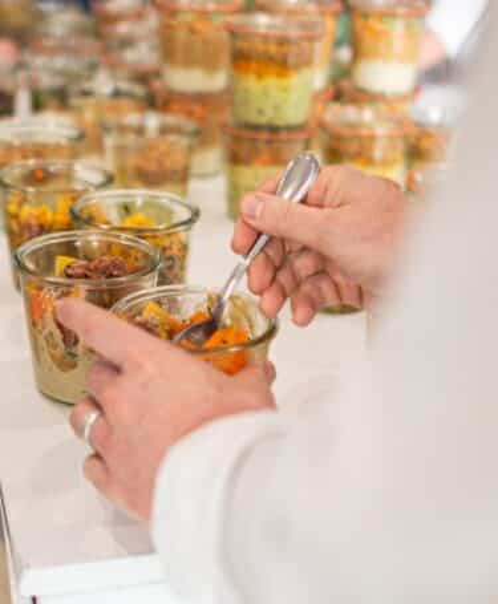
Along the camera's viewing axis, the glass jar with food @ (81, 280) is 82.5 cm out.
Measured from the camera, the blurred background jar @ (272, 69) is 116.5 cm away.
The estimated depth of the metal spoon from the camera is 88.1 cm.
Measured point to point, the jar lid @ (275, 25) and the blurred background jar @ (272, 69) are 4.1 cm apart.
